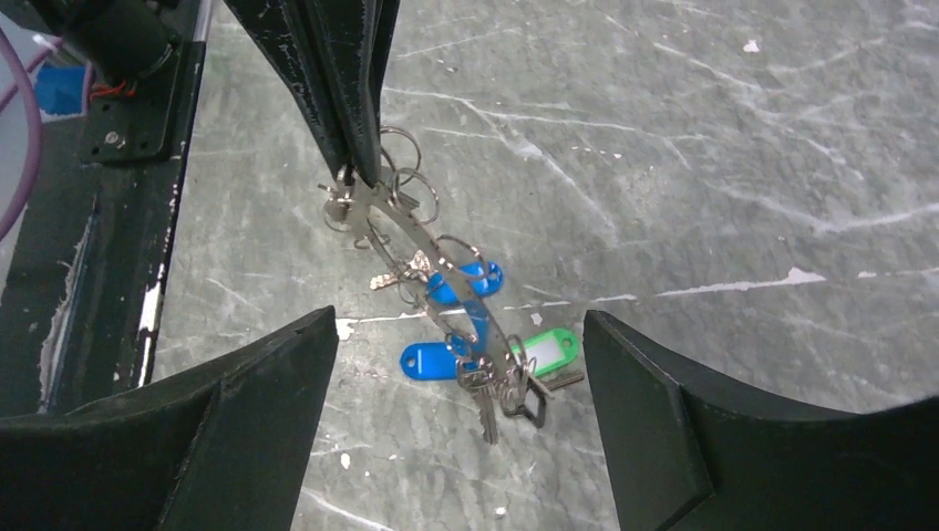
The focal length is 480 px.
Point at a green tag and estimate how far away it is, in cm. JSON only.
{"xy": [550, 350], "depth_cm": 29.1}
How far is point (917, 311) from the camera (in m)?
0.279
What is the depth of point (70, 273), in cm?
33.9
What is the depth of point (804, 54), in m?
0.344
